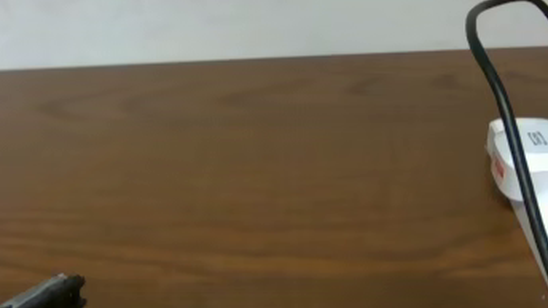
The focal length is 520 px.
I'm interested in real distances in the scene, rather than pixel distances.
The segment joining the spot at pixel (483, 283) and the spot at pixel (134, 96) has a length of 0.417 meters.
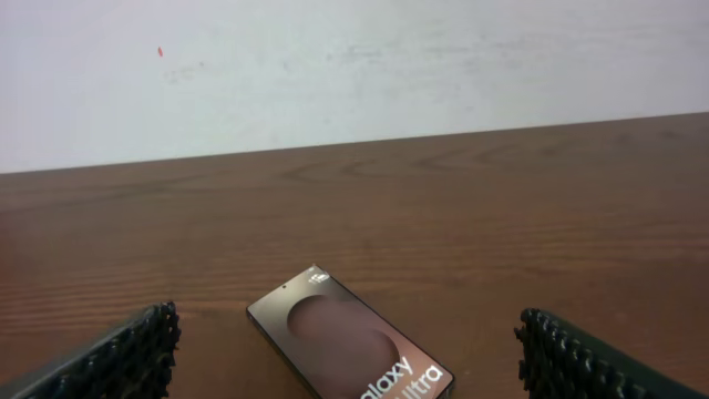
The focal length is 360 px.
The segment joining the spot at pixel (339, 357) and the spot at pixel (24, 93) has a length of 0.598 meters.
